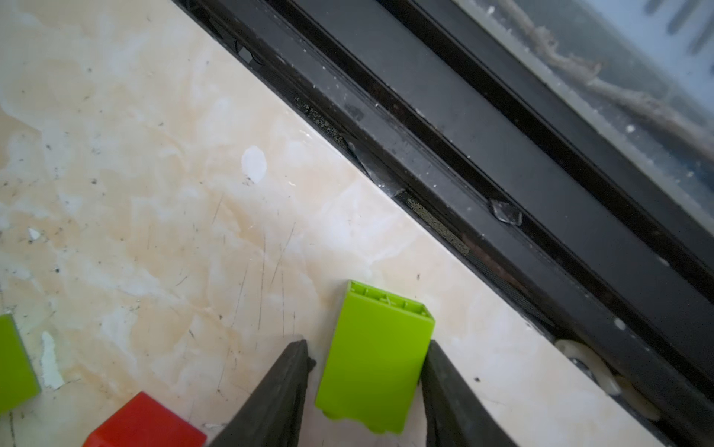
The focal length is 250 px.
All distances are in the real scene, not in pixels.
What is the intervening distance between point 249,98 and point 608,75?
0.137 m

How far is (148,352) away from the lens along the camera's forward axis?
0.321 ft

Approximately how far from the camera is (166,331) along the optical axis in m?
0.098

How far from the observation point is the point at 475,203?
0.098 metres

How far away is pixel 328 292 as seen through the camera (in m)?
0.098

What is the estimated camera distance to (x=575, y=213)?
0.321 ft

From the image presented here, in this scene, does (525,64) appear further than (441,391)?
Yes

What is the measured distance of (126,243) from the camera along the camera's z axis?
9.7 cm

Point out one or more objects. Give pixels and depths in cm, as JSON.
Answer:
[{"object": "lime-green brick", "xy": [375, 360], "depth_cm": 8.4}]

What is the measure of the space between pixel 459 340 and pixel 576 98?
98 mm

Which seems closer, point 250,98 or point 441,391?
point 441,391

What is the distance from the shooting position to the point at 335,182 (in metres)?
0.098

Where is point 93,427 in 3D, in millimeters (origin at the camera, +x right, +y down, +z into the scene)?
(-104, 78, 98)

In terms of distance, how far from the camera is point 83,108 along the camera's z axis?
0.317 feet

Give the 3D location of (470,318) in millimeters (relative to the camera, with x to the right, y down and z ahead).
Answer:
(44, 39, 99)

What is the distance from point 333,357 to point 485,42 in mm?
121

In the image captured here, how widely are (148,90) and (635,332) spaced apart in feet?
0.695
